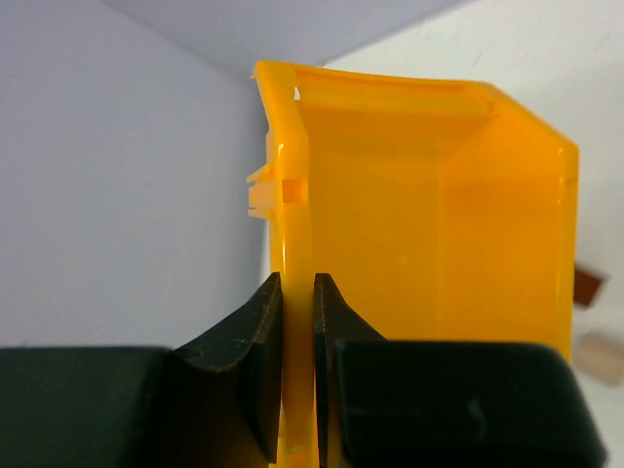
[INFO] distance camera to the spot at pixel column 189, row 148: 53.3cm.
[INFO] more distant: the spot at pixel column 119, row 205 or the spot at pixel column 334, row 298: The spot at pixel column 119, row 205.
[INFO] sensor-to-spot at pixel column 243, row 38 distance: 51.1cm.
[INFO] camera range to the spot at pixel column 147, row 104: 48.9cm.
